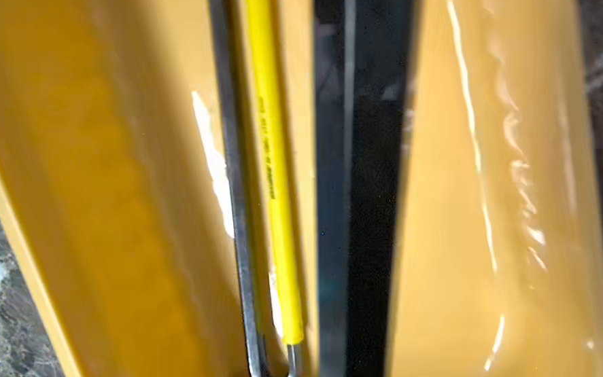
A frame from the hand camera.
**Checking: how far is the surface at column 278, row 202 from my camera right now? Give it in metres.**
0.180 m

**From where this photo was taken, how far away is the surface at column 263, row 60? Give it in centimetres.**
16.6 cm

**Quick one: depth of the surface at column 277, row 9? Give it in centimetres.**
16.8 cm

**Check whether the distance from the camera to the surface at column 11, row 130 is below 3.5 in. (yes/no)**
No

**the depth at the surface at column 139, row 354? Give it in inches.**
6.8 in

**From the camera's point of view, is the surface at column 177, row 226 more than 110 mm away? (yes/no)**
Yes

